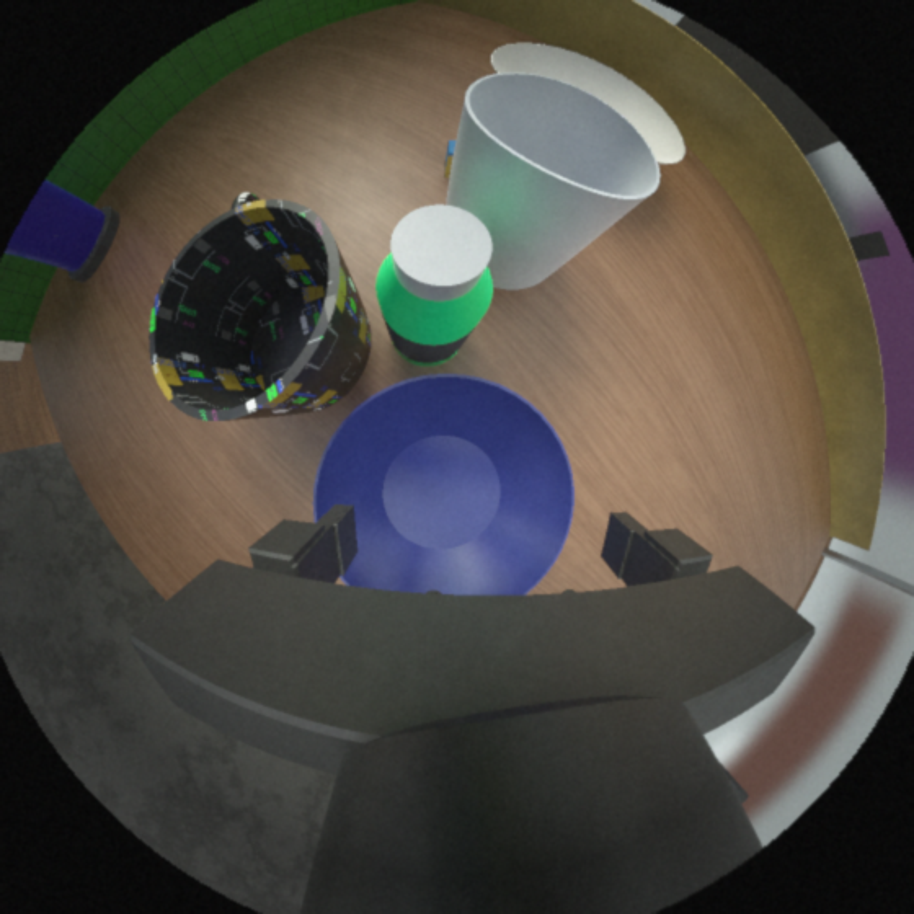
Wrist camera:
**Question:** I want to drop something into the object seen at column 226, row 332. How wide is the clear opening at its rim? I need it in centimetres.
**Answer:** 8.3 cm.

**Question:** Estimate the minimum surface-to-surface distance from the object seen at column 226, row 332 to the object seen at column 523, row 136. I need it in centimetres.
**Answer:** 6.2 cm.

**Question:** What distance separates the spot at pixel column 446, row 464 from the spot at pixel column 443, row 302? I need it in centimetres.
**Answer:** 11.4 cm.

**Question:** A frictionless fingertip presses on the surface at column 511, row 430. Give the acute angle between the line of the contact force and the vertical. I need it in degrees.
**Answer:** 50 deg.

